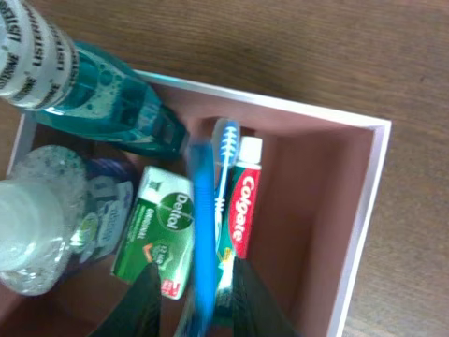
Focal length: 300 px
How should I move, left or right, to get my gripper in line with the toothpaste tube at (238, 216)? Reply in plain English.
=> Right, no doubt.
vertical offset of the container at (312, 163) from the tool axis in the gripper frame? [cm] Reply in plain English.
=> It's 2 centimetres down.
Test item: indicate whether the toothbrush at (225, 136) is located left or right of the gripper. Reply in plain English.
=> Easy: right.
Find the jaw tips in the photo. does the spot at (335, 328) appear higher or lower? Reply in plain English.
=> The spot at (335, 328) is lower in the photo.
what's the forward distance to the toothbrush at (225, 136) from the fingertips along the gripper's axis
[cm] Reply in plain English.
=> 14 centimetres or so.
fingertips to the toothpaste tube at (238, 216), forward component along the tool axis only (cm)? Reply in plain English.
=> 11 centimetres ahead.
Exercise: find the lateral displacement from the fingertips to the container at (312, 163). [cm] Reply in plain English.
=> My estimate is 10 centimetres right.
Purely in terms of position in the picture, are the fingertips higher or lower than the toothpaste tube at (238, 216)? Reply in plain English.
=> The fingertips are lower in the picture.
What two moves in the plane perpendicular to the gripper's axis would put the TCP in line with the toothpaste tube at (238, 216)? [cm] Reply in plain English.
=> Go 4 centimetres right and 5 centimetres down.
